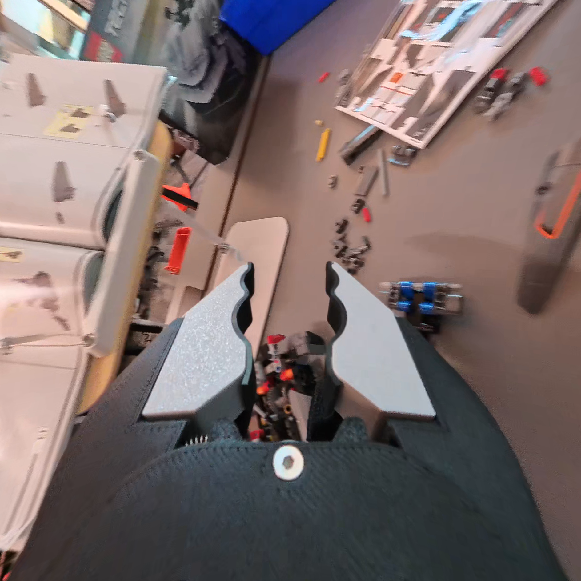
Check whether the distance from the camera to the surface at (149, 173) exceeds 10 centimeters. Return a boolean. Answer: true
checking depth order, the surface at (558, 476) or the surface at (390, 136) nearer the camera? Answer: the surface at (558, 476)
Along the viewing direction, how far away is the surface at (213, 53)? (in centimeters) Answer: approximately 47.7 centimeters
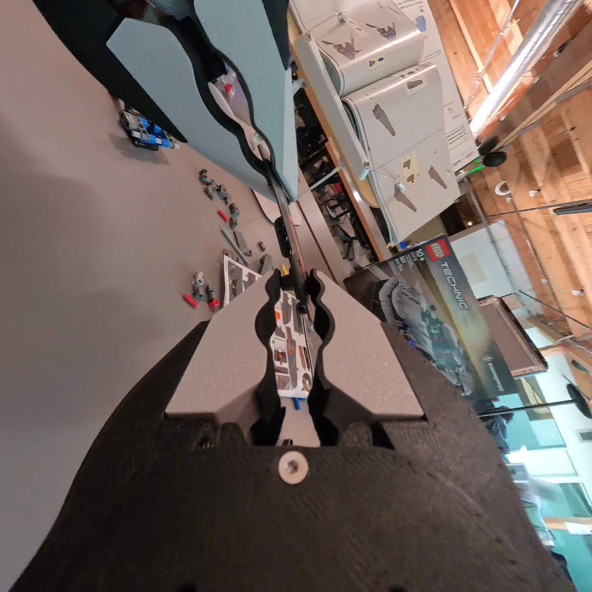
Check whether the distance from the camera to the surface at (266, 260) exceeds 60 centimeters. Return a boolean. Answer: false
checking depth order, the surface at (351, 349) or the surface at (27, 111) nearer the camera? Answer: the surface at (351, 349)
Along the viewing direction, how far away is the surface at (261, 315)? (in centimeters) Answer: approximately 9.8 centimeters
